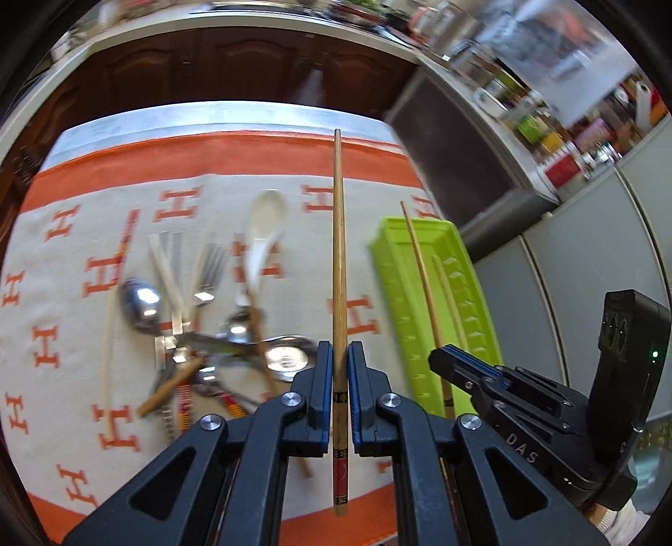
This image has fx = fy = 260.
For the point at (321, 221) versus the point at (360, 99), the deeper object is the point at (360, 99).
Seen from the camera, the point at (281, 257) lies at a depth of 0.263 m.
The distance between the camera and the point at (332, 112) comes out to 0.410 m.
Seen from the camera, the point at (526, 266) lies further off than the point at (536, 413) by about 0.423 m.
